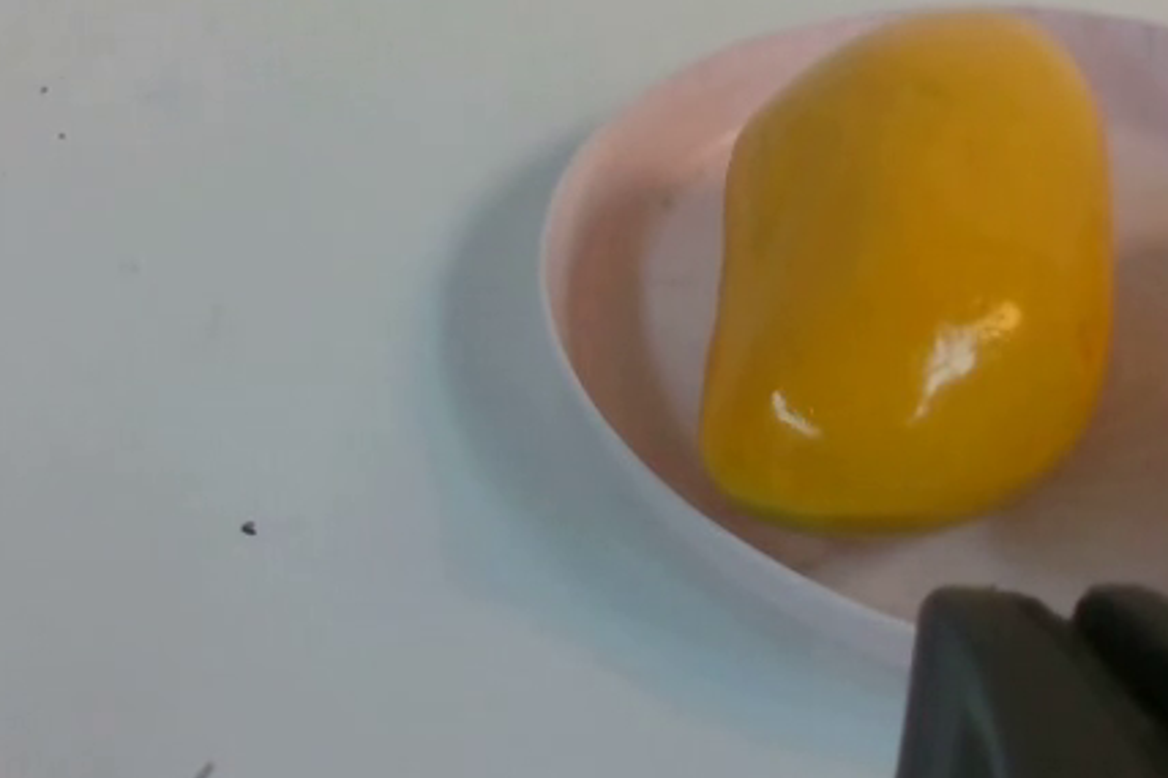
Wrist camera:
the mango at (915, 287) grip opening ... 60 mm
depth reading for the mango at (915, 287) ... 246 mm
